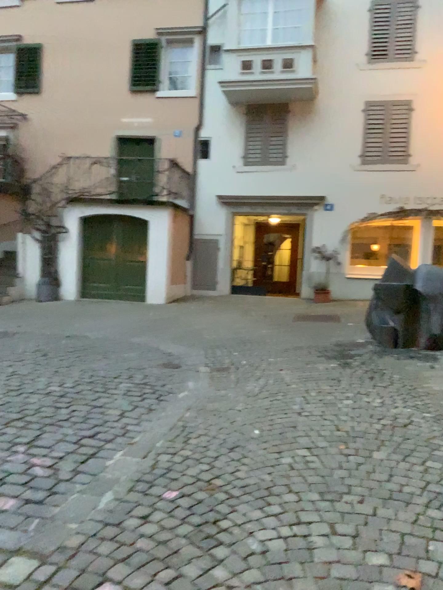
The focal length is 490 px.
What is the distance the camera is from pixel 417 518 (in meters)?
2.42

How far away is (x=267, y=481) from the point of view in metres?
2.81

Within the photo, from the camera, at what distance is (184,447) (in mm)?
3311

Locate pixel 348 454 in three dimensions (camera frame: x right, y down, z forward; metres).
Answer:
(0.83, 1.08, 3.20)

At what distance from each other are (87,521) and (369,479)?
61.7 inches

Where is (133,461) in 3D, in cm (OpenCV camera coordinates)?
(-54, 107, 307)

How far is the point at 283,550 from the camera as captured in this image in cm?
214

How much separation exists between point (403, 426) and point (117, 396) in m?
2.40

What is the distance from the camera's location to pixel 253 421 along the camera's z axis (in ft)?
12.6

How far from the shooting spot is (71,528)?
7.61 feet

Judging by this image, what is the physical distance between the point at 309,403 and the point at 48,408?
2.18 metres

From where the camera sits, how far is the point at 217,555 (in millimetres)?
2104

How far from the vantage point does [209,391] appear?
4.65 m

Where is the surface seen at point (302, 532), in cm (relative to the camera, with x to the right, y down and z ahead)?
(38, 113, 228)

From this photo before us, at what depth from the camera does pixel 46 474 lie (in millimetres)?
2852
